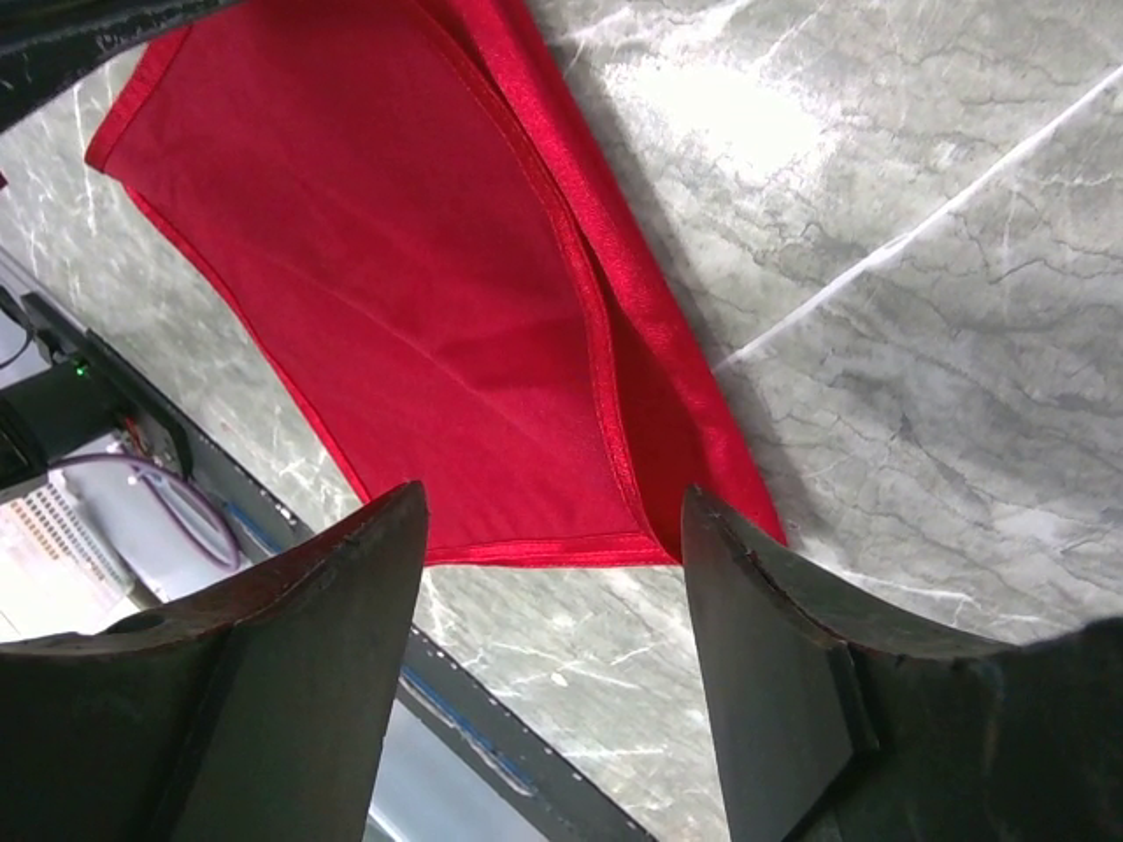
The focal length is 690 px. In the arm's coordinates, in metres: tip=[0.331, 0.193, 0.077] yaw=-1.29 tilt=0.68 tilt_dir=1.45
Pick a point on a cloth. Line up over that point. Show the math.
Cloth: at (383, 176)
Spot straight below the gripper: (676, 391)
Error right in the image ≈ -0.110 m
Error up in the image ≈ 0.037 m
Image right, in the arm's axes = (cos(yaw), sin(yaw)) = (cos(-1.29), sin(-1.29)) = (0.277, -0.961)
Image up, in the arm's axes = (-sin(yaw), cos(yaw)) = (0.961, 0.277)
Move = error right × image right + error up × image up = -0.110 × (0.277, -0.961) + 0.037 × (0.961, 0.277) = (0.005, 0.116) m
Goal = tip + move = (0.331, 0.193) + (0.005, 0.116) = (0.336, 0.309) m
Distance to move = √(0.005² + 0.116²) = 0.116 m
Lined up already (within 0.02 m)? 0.116 ≥ 0.02, so no
